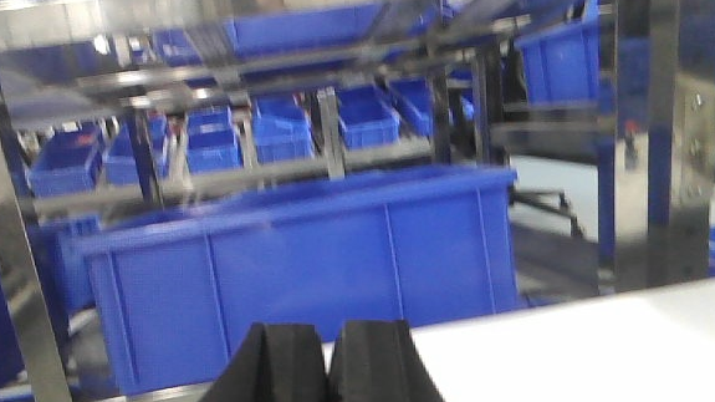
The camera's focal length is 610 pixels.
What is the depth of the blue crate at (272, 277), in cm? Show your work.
True size: about 43.8 cm
Edge pixels: (101, 315), (509, 225)
Apparent size = sqrt((509 - 101)^2 + (315 - 225)^2) = 418 px
Distance = focal length * true size / apparent size = 610 * 43.8 / 418 = 63.9 cm
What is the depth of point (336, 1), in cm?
57.9
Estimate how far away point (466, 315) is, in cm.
66.4
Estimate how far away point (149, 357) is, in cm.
63.9
